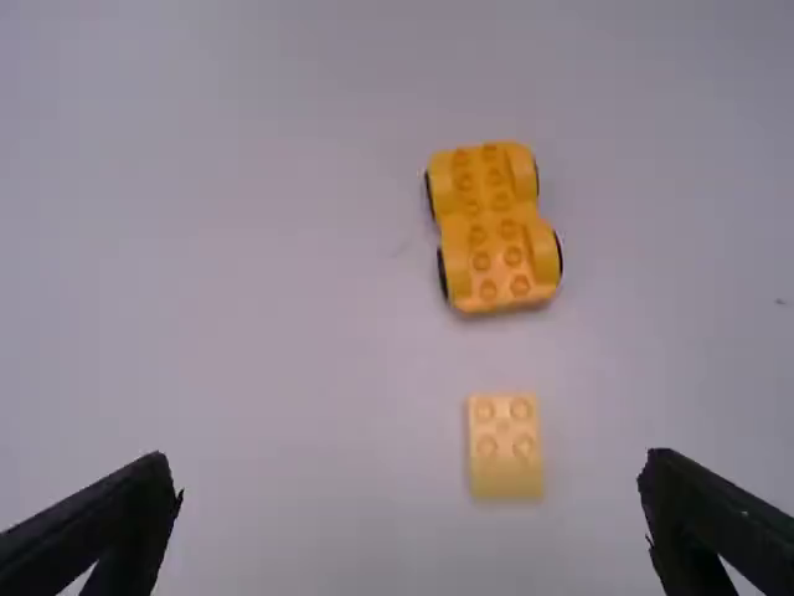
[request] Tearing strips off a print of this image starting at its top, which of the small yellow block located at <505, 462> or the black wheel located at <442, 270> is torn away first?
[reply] The black wheel
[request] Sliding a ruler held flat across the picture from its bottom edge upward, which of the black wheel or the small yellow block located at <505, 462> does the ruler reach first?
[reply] The small yellow block
